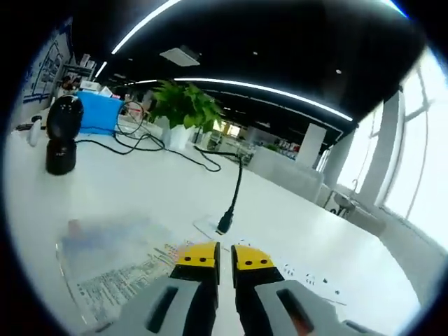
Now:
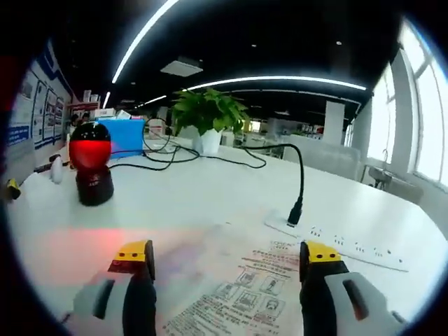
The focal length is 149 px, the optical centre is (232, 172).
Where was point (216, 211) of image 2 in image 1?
[153, 203]
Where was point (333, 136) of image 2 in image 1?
[308, 157]
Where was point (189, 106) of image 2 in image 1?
[166, 97]
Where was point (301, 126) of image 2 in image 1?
[279, 141]
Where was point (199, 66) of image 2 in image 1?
[197, 59]
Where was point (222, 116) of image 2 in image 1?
[195, 114]
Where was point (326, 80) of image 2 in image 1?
[315, 103]
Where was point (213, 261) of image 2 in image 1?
[130, 244]
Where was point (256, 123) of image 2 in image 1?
[236, 128]
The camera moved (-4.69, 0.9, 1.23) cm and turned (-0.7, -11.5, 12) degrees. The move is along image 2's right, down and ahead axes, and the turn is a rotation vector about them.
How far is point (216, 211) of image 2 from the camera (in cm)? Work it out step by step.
Same point in image 1: (153, 203)
Lens distortion: too large to triangulate
Estimated depth ~ 22.9 cm
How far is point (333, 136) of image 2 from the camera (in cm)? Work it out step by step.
Same point in image 1: (308, 157)
Lens distortion: too large to triangulate
Estimated depth ~ 381.4 cm
